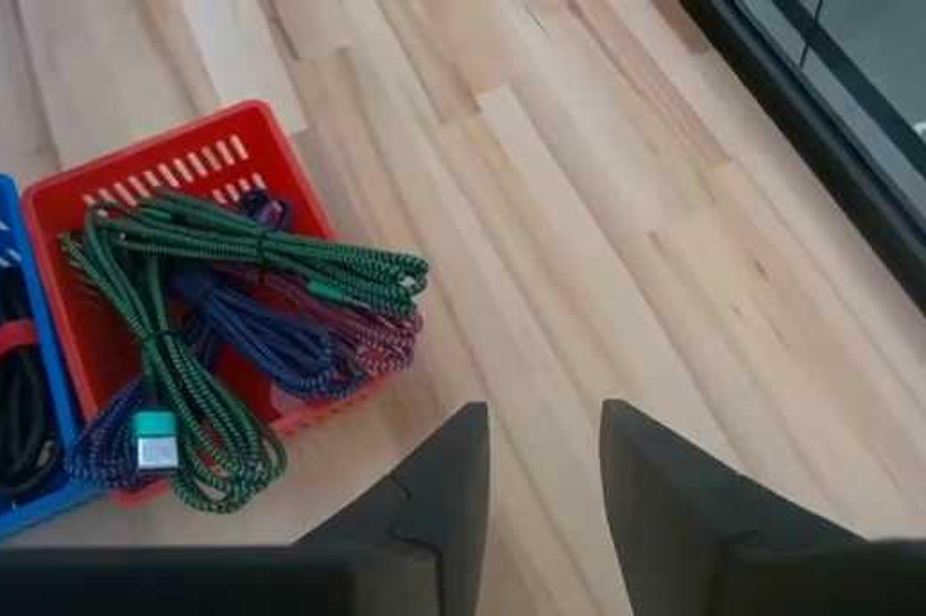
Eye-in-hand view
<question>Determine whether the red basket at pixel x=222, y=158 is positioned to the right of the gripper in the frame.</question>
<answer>No</answer>
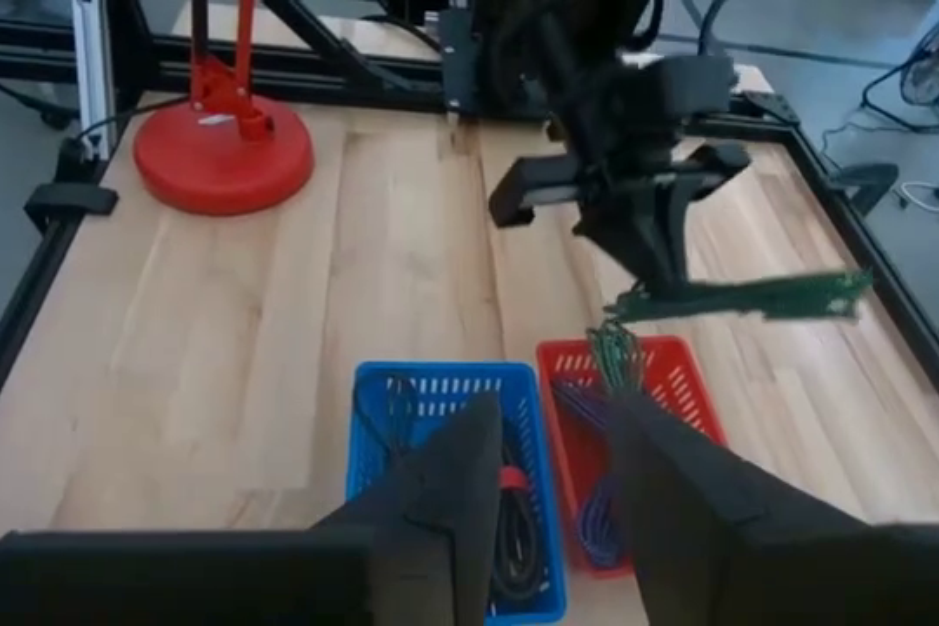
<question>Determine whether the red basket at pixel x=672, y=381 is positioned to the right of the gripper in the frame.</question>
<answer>Yes</answer>
